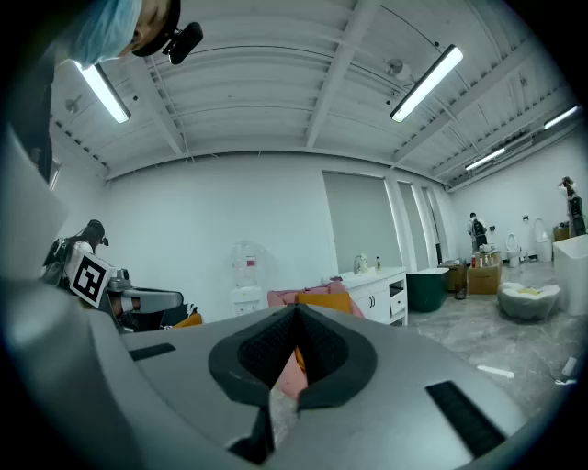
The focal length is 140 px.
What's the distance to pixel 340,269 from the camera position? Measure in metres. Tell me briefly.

The range from the camera to pixel 340,269 is 1.98 m.

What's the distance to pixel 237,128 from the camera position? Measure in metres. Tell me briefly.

The range from the camera to pixel 237,128 is 1.56 m.

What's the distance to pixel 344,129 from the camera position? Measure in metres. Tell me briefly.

The range from the camera to pixel 344,129 is 1.79 m.

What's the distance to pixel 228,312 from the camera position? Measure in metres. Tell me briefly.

The range from the camera to pixel 228,312 is 1.46 m.

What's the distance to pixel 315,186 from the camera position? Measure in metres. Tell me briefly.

The range from the camera to pixel 315,186 is 2.03 m.

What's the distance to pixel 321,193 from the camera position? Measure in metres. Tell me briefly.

The range from the camera to pixel 321,193 is 2.02 m.

